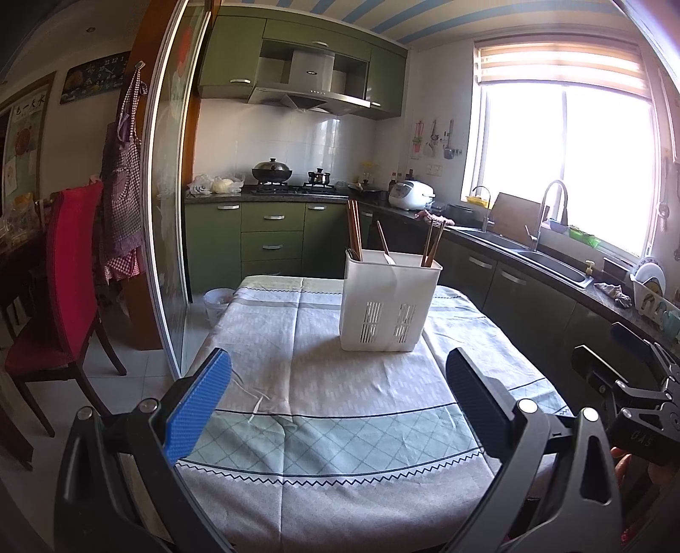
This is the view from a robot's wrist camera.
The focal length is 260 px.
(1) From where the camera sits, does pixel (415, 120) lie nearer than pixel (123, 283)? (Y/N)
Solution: N
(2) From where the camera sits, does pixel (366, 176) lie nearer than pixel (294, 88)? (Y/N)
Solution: N
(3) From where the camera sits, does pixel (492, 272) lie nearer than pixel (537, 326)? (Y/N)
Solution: N
